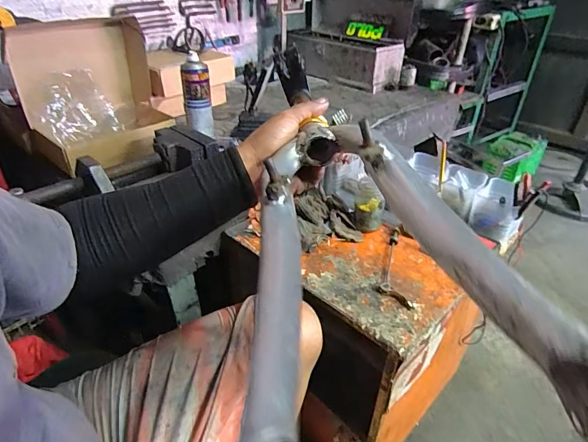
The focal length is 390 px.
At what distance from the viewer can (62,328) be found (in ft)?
3.543

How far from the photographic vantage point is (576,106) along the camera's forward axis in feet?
7.631

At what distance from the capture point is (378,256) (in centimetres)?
76.3

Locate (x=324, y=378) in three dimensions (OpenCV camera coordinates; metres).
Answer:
(0.072, 0.372, 0.924)

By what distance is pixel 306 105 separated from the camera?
0.468 metres

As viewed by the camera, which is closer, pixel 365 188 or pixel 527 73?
pixel 365 188

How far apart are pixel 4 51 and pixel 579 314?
1.809 meters

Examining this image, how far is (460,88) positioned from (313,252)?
1459mm

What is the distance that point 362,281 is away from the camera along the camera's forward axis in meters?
0.701

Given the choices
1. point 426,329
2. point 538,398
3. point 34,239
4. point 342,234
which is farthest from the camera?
point 538,398

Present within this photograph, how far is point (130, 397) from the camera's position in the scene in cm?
47.6

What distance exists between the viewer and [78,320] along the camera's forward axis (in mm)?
1090

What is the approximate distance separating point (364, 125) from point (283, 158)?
0.434ft

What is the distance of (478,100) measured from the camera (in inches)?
75.31

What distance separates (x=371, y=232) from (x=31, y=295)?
63.2 cm

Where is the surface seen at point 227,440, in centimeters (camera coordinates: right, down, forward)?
(-8.6, 28.4, 50.3)

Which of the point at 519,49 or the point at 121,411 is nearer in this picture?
the point at 121,411

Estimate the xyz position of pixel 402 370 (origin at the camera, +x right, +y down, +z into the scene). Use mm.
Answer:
(177, 244, 640)

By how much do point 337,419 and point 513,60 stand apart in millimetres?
2273

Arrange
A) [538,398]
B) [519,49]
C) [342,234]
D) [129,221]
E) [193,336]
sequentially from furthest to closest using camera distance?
[519,49] → [538,398] → [342,234] → [193,336] → [129,221]

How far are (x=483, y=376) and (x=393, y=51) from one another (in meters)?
1.125

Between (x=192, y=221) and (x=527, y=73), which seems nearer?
(x=192, y=221)

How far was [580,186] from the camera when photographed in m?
1.900
